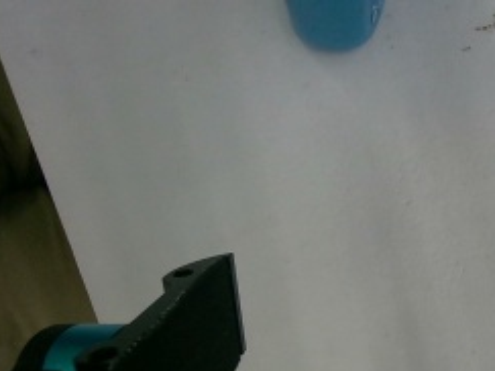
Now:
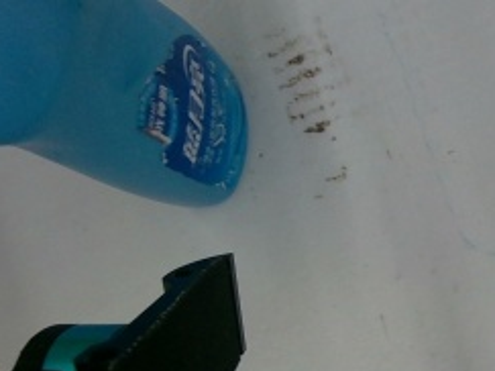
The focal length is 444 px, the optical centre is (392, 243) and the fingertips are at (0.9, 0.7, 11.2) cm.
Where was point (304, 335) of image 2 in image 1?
[450, 211]
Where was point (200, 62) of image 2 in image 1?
out of view
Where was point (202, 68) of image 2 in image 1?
out of view
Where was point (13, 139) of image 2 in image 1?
out of view
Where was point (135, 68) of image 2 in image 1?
out of view
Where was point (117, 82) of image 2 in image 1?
out of view
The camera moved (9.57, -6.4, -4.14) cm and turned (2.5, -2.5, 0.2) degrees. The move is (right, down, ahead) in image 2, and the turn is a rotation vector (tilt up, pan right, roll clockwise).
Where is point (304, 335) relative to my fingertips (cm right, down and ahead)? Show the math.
Same point in image 1: (450, 211)
Lens distortion: small
With the camera's turn undone = (450, 211) rotated by (-2.5, 2.5, -0.2) degrees = (470, 230)
Disparity in x = 470 − 304 = 166 px
Pixels from centre = 470 − 392 = 78 px
Depth = (focal length × move right − pixels from centre × move ahead) ÷ disparity = (444 × 9.57 − 78 × (-4.14)) ÷ 166 = (4249.08 − (-322.92)) ÷ 166 = 4572 ÷ 166 = 27.5 cm
Right of the camera = (x − centre x) × depth ÷ focal length = (304 − 392) × 27.5 ÷ 444 = -5.5 cm
Down from the camera = (y − centre y) × depth ÷ focal length = (335 − 243) × 27.5 ÷ 444 = 5.7 cm
From the fingertips = (right, down, depth) − fingertips = (-5.5, 5.7, 27.5) − (0.9, 0.7, 11.2) = (-6.4, 5.0, 16.3) cm
Would the fingertips close on that exact spot? no
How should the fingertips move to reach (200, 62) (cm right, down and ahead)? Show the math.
Same point in image 1: out of view, so can't triangulate
Depth by eye ≈ 20.6 cm
Right of the camera = (x − centre x) × depth ÷ focal length = (200 − 392) × 20.6 ÷ 444 = -8.9 cm
Down from the camera = (y − centre y) × depth ÷ focal length = (62 − 243) × 20.6 ÷ 444 = -8.4 cm
From the fingertips = (right, down, depth) − fingertips = (-8.9, -8.4, 20.6) − (0.9, 0.7, 11.2) = (-9.8, -9.1, 9.4) cm
Would the fingertips close on that exact spot? no
